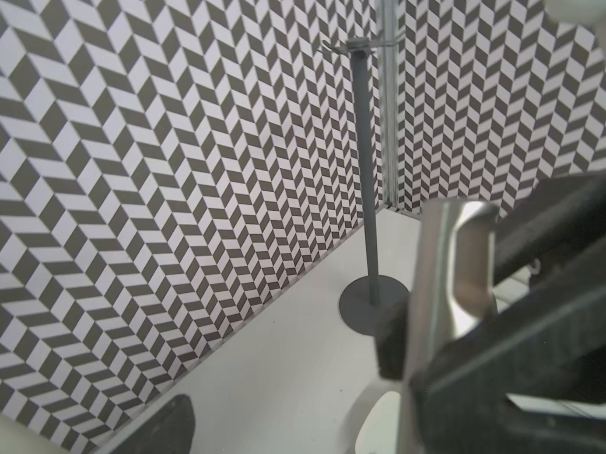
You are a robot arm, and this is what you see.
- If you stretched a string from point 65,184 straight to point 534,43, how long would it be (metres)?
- 0.712 metres
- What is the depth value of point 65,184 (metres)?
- 0.361 metres
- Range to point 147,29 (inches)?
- 14.5 inches
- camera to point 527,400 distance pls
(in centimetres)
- 29.2 centimetres
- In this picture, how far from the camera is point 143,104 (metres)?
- 0.388 metres
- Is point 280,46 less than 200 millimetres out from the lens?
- no
